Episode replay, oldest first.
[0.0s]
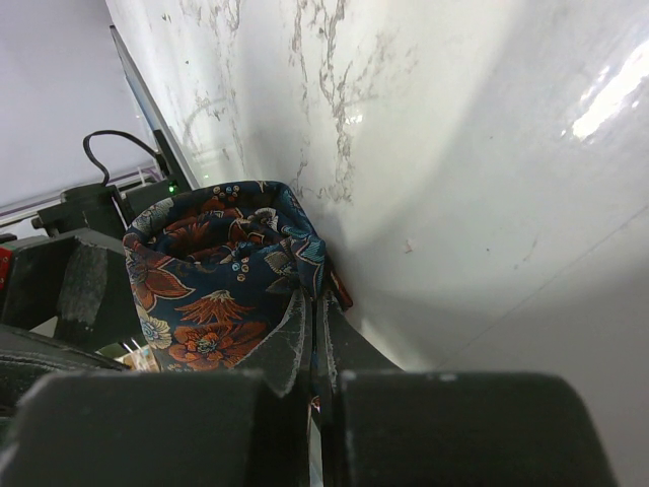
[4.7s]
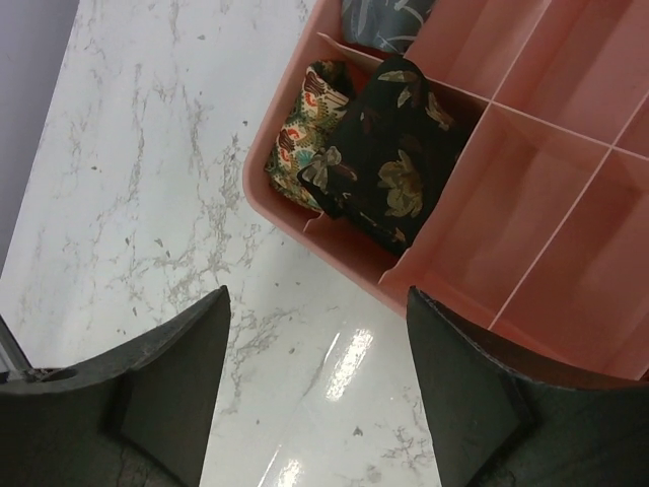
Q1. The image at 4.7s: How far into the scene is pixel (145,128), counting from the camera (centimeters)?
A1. Approximately 46.9cm.

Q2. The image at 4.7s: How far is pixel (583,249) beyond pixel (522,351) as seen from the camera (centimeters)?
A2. Approximately 14.8cm.

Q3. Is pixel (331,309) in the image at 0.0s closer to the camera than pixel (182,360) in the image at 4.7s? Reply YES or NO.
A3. NO.

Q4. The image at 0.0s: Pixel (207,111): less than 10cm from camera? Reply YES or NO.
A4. NO.

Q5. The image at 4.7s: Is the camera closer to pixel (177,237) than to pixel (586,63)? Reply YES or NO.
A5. NO.

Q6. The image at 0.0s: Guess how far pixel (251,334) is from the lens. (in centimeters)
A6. Approximately 14.3cm.

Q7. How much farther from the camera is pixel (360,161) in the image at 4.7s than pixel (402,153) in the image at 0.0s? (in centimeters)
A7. 10.6cm.

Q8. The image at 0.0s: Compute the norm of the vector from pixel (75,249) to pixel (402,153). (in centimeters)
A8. Approximately 19.6cm.

